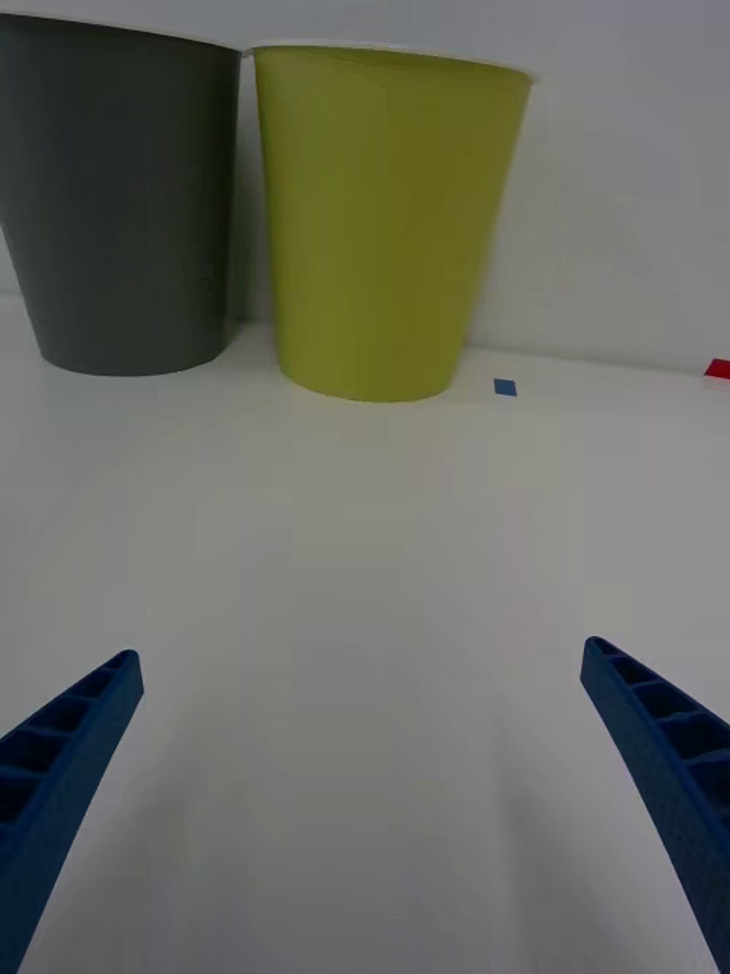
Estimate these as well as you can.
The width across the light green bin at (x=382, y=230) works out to 6.7 in.
